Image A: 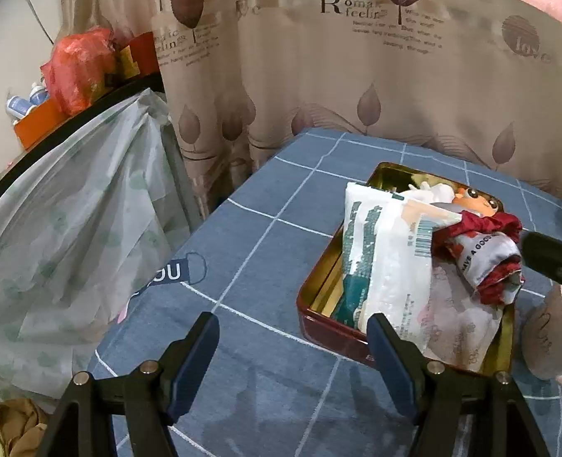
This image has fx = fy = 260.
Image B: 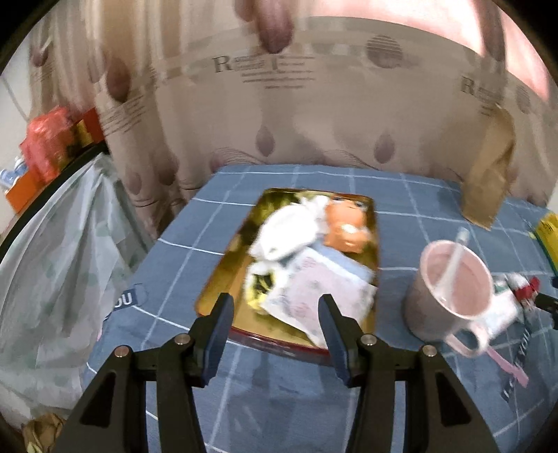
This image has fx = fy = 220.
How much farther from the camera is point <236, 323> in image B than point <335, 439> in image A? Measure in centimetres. 10.1
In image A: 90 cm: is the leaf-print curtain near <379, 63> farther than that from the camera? No.
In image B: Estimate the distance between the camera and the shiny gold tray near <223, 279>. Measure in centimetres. 25.2
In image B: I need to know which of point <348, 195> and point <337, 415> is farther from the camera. point <348, 195>
